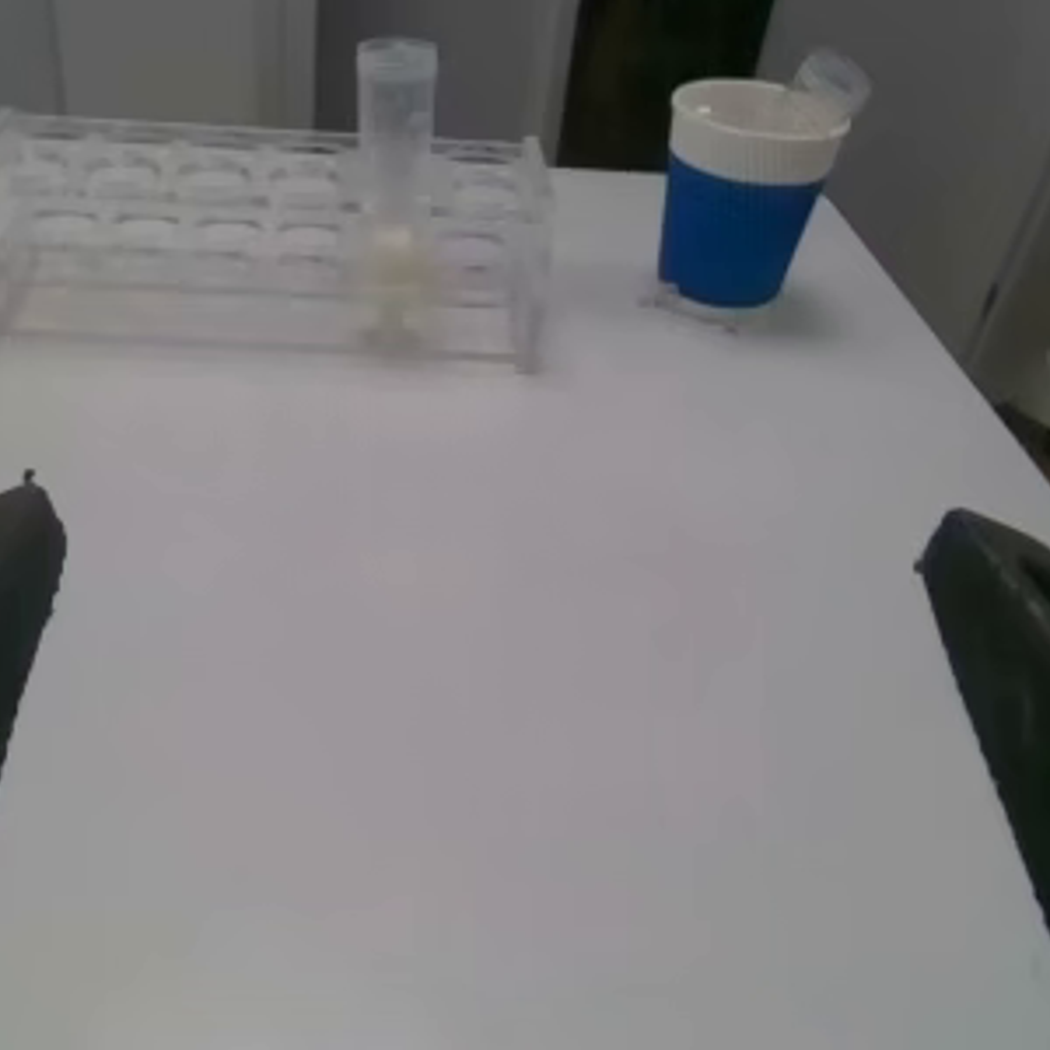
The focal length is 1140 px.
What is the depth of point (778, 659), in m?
0.359
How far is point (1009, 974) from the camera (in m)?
0.279
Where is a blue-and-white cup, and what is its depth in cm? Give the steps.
Location: (761, 131)
Edge pixels: (744, 305), (763, 82)
Apparent size = sqrt((763 - 744)^2 + (305 - 82)^2) = 224 px
Real size ≈ 10.0 cm
Distance from the camera = focal length * real size / apparent size = 1140 * 10.0 / 224 = 50.9 cm
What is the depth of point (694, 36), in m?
2.438
